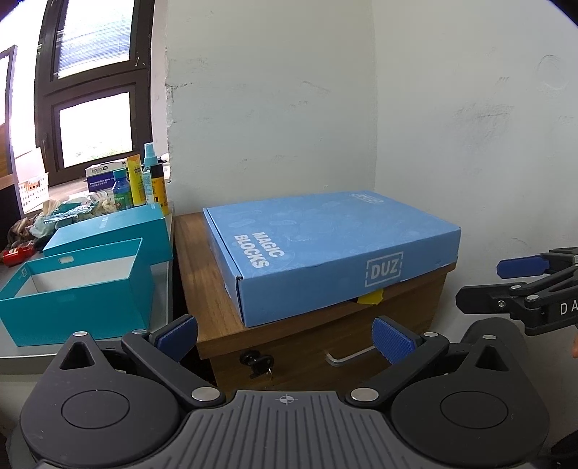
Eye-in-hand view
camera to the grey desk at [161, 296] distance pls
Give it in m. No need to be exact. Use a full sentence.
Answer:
The z-distance from the camera to the grey desk at [161, 296] is 0.24 m.
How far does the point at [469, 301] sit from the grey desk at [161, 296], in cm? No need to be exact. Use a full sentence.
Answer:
The segment joining the grey desk at [161, 296] and the point at [469, 301] has a length of 27 cm.
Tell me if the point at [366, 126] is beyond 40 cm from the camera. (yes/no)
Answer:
Yes.
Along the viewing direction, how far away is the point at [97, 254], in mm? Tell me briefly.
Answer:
The point at [97, 254] sits 226 mm from the camera.
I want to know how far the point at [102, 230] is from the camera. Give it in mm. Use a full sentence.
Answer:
The point at [102, 230] appears at a camera distance of 261 mm.
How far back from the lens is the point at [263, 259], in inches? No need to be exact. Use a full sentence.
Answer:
In this image, the depth of the point at [263, 259] is roughly 10 in.
